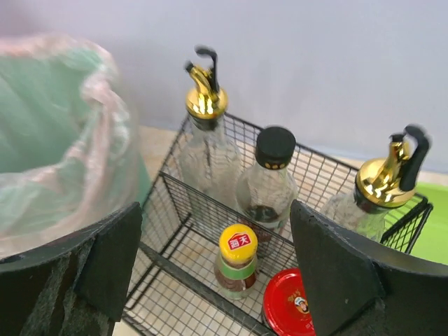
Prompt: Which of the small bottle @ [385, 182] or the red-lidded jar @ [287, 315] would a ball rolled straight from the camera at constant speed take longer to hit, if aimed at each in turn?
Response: The red-lidded jar

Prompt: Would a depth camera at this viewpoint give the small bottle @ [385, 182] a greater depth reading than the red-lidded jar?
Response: No

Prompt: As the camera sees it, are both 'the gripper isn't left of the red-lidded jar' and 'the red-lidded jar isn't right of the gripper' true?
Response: No

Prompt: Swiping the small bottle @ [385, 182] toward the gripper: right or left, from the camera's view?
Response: Left

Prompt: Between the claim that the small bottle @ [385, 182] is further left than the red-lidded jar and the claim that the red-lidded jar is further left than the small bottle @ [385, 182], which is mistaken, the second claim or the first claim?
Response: The first claim

